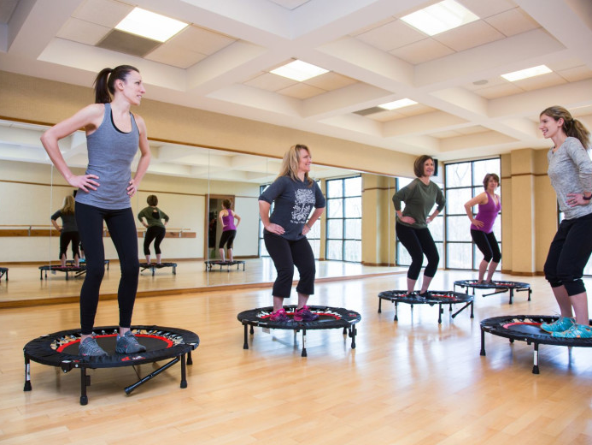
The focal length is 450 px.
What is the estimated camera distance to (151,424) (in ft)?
6.24

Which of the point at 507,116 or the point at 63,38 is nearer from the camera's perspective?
the point at 63,38

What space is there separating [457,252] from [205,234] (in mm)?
7068

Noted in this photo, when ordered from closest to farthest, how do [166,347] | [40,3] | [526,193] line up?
1. [166,347]
2. [40,3]
3. [526,193]

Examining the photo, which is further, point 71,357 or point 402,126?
point 402,126

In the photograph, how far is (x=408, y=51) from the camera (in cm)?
557

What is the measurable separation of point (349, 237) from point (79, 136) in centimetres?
638

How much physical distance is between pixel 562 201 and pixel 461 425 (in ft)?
5.83

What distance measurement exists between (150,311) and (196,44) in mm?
3063

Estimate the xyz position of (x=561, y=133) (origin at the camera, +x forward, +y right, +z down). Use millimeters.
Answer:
(2990, 1742, -586)

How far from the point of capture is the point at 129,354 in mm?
2304

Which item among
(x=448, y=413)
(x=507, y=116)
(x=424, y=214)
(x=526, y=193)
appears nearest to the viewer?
(x=448, y=413)

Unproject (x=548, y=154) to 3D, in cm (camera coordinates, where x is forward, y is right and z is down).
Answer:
(322, 179, -48)

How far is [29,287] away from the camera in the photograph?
5.38 m

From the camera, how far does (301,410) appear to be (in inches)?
82.8

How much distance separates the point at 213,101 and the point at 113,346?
14.6 feet

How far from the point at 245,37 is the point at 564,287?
11.5 ft

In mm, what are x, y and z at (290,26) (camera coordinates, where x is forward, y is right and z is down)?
(4500, -53, -1944)

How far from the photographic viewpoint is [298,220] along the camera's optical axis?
3.53m

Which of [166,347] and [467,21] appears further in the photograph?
[467,21]

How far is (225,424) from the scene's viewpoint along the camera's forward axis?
1.92m

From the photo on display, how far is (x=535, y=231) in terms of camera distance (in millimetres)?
10149

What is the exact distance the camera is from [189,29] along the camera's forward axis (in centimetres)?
481
